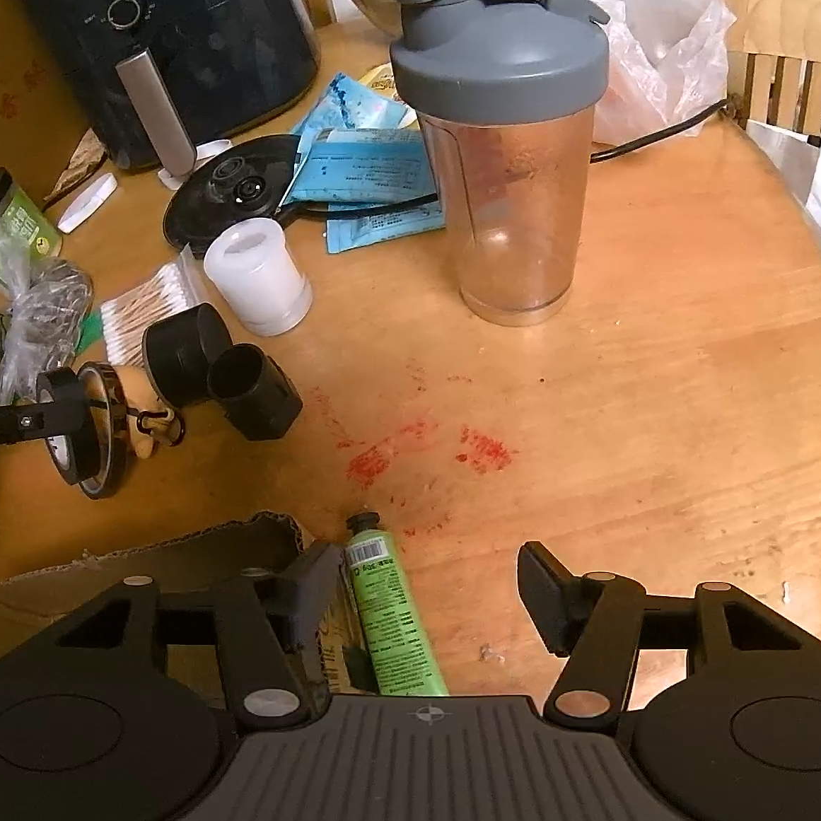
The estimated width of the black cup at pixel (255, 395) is 4.0 cm.
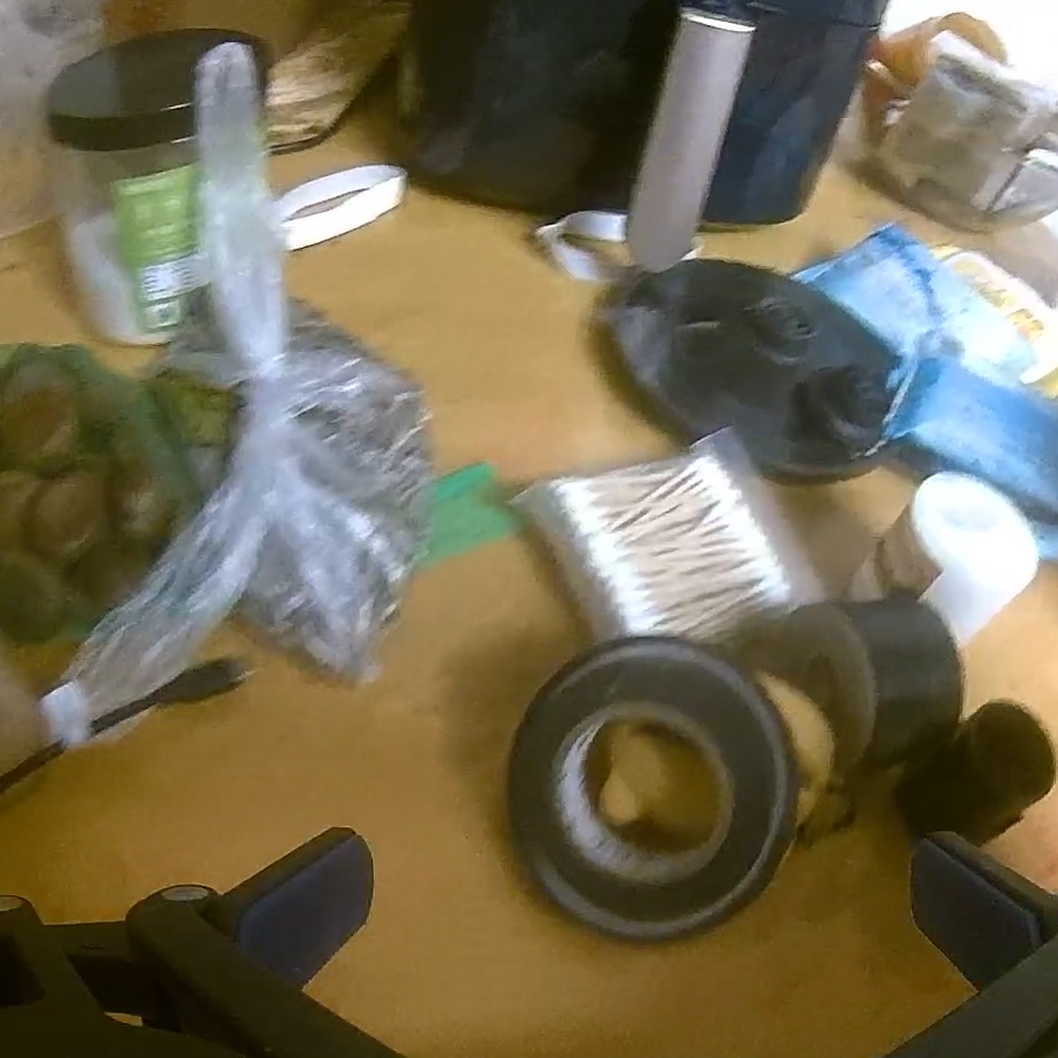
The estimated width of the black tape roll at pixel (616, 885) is 7.1 cm.
